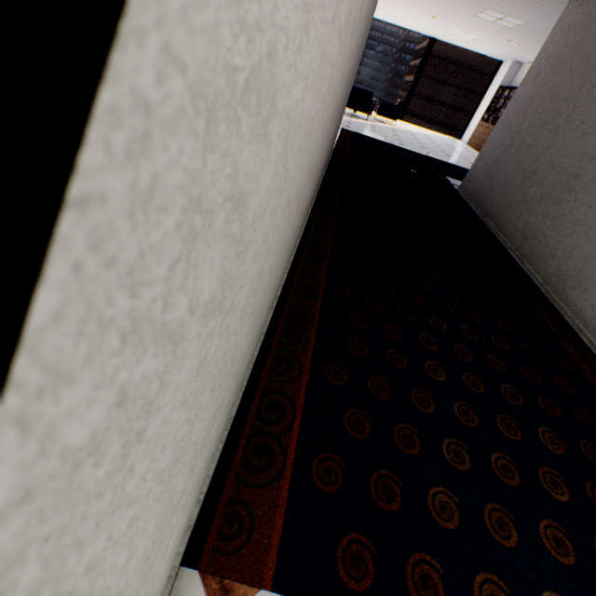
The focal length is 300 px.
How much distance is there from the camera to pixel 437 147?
9484mm

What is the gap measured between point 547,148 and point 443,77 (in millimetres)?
70202

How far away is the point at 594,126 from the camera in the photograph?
279cm

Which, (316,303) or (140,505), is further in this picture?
(316,303)

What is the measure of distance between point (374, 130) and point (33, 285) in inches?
394

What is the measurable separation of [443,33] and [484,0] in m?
5.50

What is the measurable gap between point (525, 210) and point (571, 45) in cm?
206

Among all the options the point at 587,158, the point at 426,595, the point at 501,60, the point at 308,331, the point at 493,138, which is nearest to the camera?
the point at 426,595

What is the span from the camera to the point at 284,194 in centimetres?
65

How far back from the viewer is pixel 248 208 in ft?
1.18

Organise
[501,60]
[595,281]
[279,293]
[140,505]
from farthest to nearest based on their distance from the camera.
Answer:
[501,60], [595,281], [279,293], [140,505]

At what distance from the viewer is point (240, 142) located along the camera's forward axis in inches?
10.1

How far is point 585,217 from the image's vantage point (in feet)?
8.48

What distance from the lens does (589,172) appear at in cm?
269

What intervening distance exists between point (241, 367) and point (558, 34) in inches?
225

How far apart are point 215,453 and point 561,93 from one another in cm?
494

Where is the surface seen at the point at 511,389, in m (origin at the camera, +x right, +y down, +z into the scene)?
(1.18, 0.50, 1.64)

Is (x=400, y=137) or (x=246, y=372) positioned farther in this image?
(x=400, y=137)

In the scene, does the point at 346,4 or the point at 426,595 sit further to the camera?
the point at 426,595

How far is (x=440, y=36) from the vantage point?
11.5m

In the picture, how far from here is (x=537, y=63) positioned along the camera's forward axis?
4020mm

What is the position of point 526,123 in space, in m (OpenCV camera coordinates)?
(2.95, -2.26, 3.85)

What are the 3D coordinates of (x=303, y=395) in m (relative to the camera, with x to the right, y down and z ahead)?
(0.02, 0.42, 1.27)
